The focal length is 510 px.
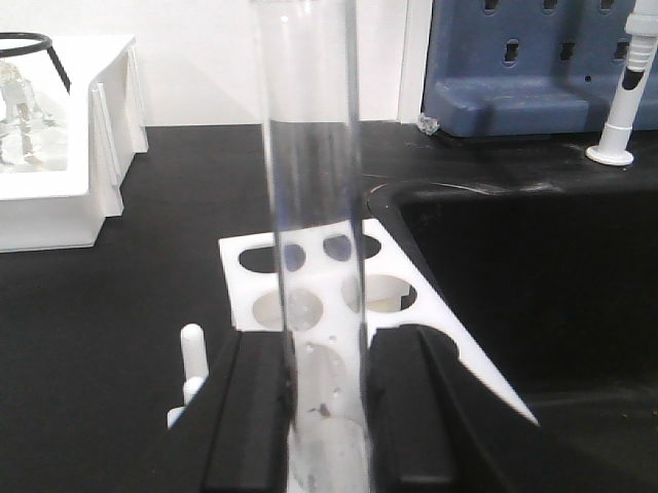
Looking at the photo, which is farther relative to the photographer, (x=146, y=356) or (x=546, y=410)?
(x=546, y=410)

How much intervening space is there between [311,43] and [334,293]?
0.159ft

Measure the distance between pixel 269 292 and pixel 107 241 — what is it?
253 millimetres

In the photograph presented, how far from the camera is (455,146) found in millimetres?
561

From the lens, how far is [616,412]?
59.1 centimetres

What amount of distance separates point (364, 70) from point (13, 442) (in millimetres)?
513

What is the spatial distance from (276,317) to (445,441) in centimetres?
9.8

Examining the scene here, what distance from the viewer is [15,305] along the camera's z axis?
0.318 meters

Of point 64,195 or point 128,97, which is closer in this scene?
point 64,195

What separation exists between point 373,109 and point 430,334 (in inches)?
21.91

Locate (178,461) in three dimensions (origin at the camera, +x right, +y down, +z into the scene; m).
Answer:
(-0.021, 0.032, 0.071)

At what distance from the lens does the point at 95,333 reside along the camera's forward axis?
297mm

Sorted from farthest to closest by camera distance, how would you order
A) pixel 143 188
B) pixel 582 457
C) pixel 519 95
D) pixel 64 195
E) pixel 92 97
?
pixel 519 95
pixel 143 188
pixel 92 97
pixel 64 195
pixel 582 457

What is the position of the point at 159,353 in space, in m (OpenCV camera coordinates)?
(-0.094, 0.067, 0.283)

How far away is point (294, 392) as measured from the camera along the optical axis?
10.5 cm

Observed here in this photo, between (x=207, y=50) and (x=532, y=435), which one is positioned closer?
(x=532, y=435)

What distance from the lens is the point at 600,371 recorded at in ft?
1.947

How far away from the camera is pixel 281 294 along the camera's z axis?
10.5cm

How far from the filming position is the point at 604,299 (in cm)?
54.5

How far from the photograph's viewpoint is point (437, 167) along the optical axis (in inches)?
20.17

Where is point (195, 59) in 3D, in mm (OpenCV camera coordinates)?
(-151, -197, 576)

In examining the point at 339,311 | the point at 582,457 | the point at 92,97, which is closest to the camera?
the point at 582,457

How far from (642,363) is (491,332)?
196 millimetres
